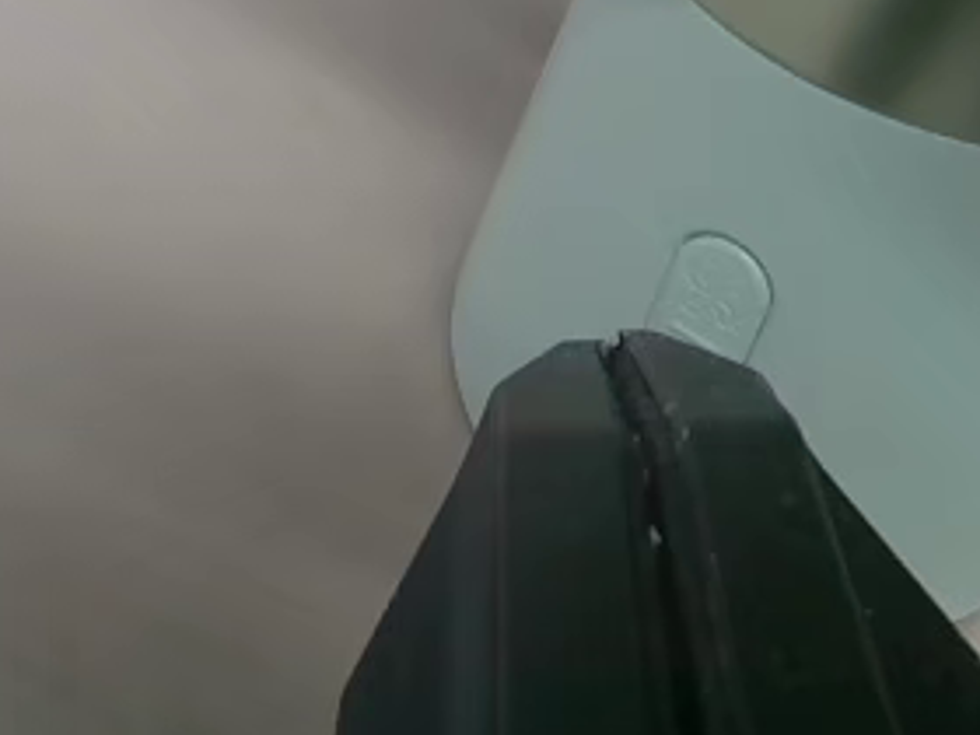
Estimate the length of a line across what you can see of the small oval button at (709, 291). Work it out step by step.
Real size ~ 1.1 cm
Endpoints: (665, 272), (765, 316)
Size in the image = sqrt((765 - 665)**2 + (316 - 272)**2) = 109 px
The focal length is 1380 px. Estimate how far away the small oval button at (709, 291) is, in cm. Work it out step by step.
Distance from the camera = focal length * real size / size in the image = 1380 * 1.1 / 109 = 13.9 cm
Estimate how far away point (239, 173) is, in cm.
17.2
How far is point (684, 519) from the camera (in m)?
0.069
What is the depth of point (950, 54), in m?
0.117
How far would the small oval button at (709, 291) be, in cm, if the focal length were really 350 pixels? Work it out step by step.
Distance from the camera = focal length * real size / size in the image = 350 * 1.1 / 109 = 3.5 cm
